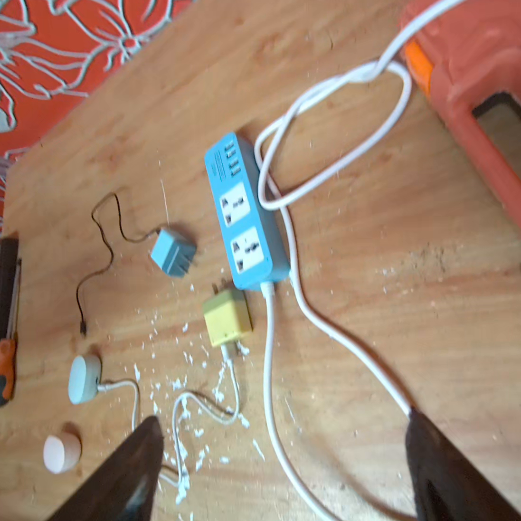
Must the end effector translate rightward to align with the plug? No
